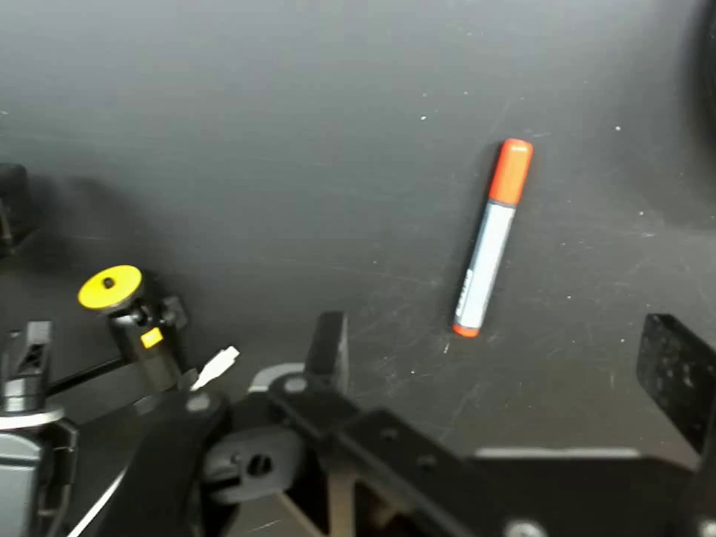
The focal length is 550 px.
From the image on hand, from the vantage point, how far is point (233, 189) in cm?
34.2

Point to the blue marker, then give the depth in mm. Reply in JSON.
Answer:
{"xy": [491, 243], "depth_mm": 339}

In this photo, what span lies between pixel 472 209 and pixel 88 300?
0.770 ft

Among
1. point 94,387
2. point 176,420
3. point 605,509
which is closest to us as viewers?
point 605,509

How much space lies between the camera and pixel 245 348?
0.383 meters

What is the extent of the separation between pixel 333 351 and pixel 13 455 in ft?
0.707

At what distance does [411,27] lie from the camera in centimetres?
30.9

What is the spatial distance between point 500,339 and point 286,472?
0.291 meters

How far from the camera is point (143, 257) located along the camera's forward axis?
35.8 centimetres

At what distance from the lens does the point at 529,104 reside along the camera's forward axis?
324 millimetres

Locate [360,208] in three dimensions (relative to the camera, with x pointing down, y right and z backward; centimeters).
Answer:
(-3.8, 0.2, -34.7)

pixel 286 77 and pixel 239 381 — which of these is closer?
pixel 286 77

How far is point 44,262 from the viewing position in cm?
35.9

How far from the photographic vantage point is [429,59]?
31.5cm

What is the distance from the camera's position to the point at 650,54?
1.030 feet

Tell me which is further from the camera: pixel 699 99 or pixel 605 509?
pixel 699 99

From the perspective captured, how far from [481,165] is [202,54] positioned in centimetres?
17.5

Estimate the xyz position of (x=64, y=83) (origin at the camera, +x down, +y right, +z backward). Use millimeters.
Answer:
(-104, -164, -320)
